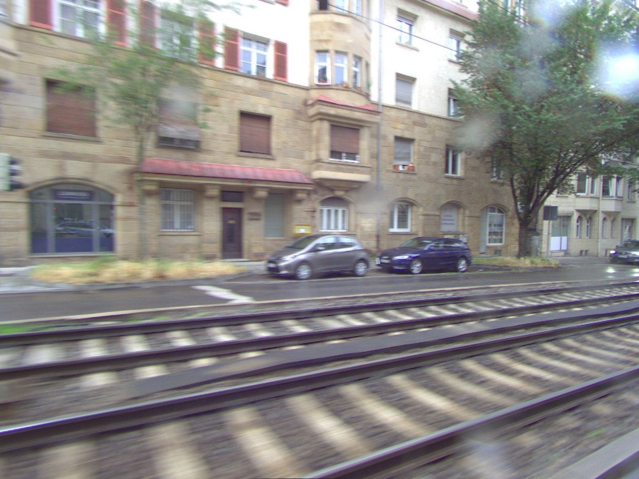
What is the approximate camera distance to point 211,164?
15548 millimetres

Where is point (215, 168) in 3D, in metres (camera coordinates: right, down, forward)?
(-4.15, -2.72, 15.55)

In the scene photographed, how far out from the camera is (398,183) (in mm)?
21582

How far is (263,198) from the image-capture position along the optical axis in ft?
56.8

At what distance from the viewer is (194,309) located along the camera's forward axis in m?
7.11

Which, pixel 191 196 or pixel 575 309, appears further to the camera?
pixel 191 196

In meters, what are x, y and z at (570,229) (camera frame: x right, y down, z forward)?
(19.52, -0.76, 31.85)

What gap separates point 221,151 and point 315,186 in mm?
4807

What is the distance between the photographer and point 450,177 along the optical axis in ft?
78.2

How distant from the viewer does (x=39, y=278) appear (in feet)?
31.5

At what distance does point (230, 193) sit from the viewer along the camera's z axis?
61.0 feet

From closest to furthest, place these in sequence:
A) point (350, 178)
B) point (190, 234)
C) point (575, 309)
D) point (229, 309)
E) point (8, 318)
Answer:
point (229, 309), point (575, 309), point (8, 318), point (190, 234), point (350, 178)

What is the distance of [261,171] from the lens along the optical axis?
657 inches

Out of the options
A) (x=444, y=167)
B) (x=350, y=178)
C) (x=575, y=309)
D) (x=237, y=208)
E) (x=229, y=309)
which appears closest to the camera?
(x=229, y=309)

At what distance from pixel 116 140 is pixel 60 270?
5.97m

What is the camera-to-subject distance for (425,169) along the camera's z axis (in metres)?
22.7

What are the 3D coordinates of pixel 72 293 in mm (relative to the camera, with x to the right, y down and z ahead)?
(-5807, 1213, 8917)

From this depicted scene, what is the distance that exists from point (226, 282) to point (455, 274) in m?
8.91

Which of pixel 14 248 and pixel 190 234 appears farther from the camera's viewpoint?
pixel 190 234

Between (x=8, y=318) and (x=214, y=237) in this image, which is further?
(x=214, y=237)

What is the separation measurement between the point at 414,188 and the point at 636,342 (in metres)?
16.1

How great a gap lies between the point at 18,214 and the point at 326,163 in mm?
11990

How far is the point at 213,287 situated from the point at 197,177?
627cm
